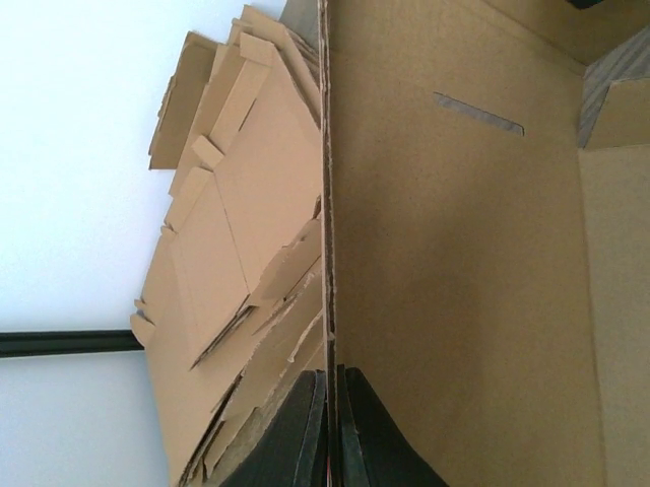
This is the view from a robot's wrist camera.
depth at the panel @ 457,255 (inches): 7
Distance (the panel @ 457,255, point 444,429) (inches): 3
nearer to lens (point 420,63 / point 305,127): point 420,63
point 185,240 distance to camera (inches): 23
which nearer point 12,285 or point 444,429: point 444,429
point 541,353 depth (inches): 7
point 185,240 to point 541,353 straight line (inches): 20
range to point 486,423 (inches): 7
